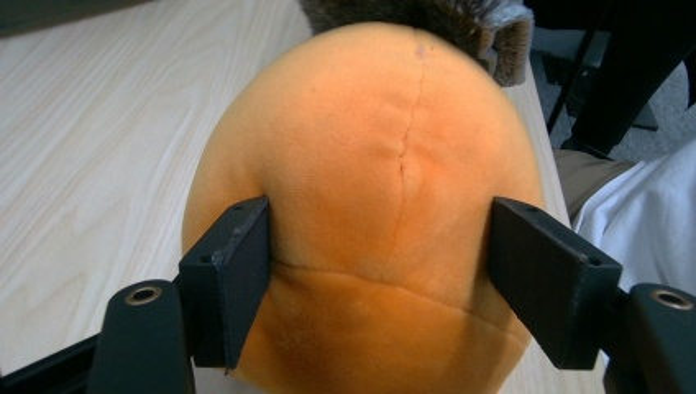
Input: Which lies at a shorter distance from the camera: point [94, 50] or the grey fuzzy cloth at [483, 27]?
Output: the grey fuzzy cloth at [483, 27]
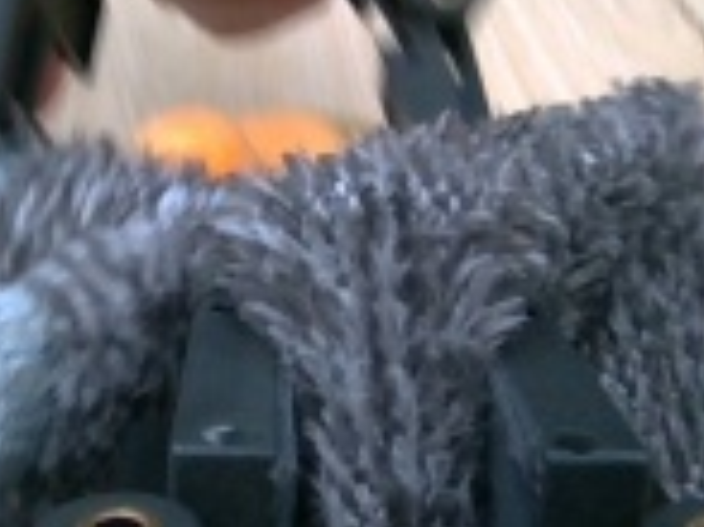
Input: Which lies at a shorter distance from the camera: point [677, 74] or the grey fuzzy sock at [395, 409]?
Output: the grey fuzzy sock at [395, 409]
